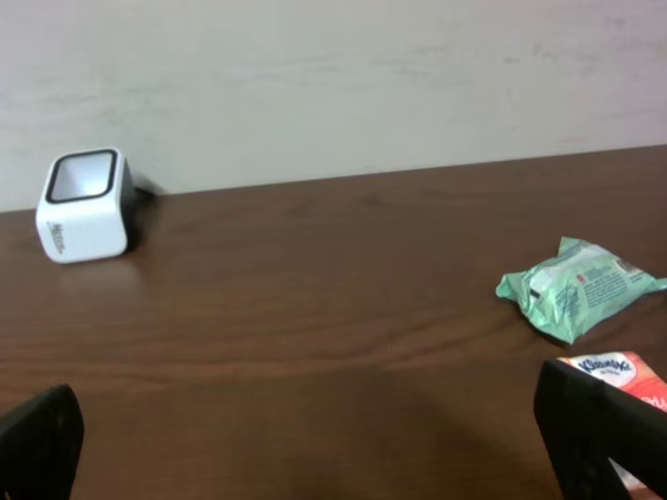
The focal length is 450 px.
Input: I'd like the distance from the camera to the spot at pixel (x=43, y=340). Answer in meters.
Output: It's 0.356 m away.
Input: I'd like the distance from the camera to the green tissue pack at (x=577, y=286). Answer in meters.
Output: It's 0.342 m away.
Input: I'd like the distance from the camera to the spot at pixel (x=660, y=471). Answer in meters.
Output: It's 0.068 m away.
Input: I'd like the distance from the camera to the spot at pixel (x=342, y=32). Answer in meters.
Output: It's 0.514 m away.
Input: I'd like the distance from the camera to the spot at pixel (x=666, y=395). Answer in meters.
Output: It's 0.266 m away.
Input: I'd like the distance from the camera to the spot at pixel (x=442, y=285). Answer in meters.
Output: It's 0.403 m away.
